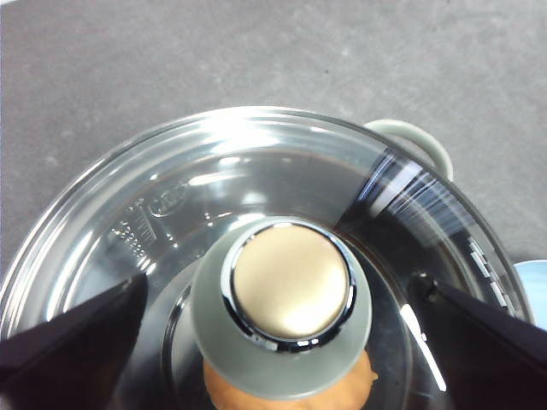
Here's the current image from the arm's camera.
Is it the spot at x=514, y=170 or the spot at x=310, y=248 that's farther from the camera?
The spot at x=514, y=170
Depth-wise, the spot at x=314, y=339 or the spot at x=306, y=68: which comes first?
The spot at x=314, y=339
what is distance of the spot at x=38, y=38 to the camera
Approximately 16.9in
Which sits in front relative to the camera, the spot at x=506, y=381 or the spot at x=220, y=74?
The spot at x=506, y=381
